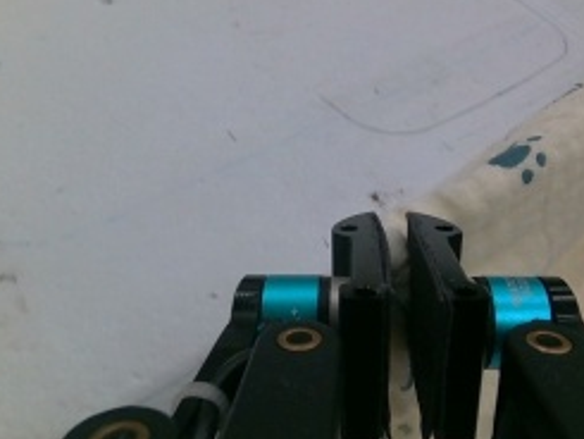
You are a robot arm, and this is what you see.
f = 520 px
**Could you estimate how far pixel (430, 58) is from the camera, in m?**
Around 0.240 metres.

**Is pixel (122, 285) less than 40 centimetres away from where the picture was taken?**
Yes.

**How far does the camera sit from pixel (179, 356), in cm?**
Around 13.8 centimetres.

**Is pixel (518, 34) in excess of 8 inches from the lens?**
Yes.

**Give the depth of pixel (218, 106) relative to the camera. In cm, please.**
Around 20.3 centimetres.

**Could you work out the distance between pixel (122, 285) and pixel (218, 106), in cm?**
Around 8.4 centimetres.

